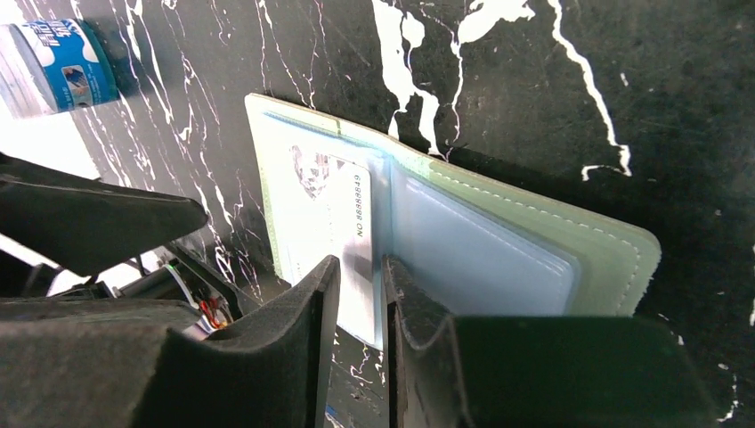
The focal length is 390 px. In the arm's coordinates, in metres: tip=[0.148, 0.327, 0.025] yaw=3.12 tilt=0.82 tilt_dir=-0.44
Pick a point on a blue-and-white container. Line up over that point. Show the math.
Blue-and-white container: at (56, 73)
Spot straight below the gripper: (365, 259)
Error right in the picture: about -0.283 m
Error up in the picture: about 0.033 m
Picture right, in the arm's axes = (cos(yaw), sin(yaw)) = (cos(3.12), sin(3.12)) = (-1.000, 0.022)
Picture up, in the arm's axes = (-sin(yaw), cos(yaw)) = (-0.022, -1.000)
Move = error right * picture right + error up * picture up = -0.283 * (-1.000, 0.022) + 0.033 * (-0.022, -1.000) = (0.282, -0.039) m
Target = tip + move = (0.148, 0.327) + (0.282, -0.039) = (0.430, 0.288) m
Distance to move = sqrt(0.282^2 + (-0.039)^2) = 0.285 m
Lined up already (within 0.02 m)? 0.285 >= 0.02, so no
